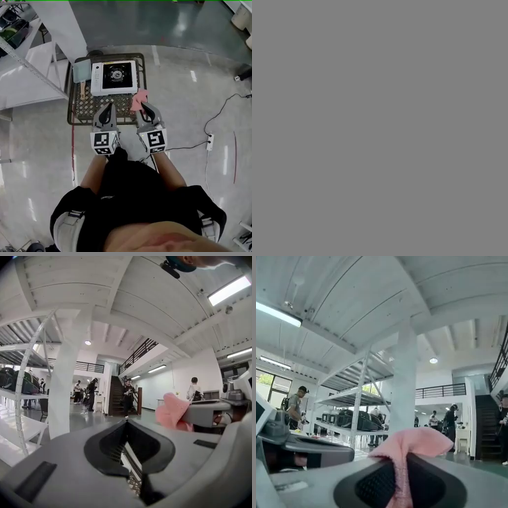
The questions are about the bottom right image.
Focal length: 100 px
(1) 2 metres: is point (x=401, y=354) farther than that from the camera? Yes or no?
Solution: No
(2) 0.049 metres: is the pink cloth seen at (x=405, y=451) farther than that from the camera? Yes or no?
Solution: Yes
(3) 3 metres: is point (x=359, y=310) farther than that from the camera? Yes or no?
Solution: No
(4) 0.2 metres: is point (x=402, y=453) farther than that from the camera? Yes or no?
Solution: No
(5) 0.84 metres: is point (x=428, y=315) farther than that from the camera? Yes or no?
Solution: Yes
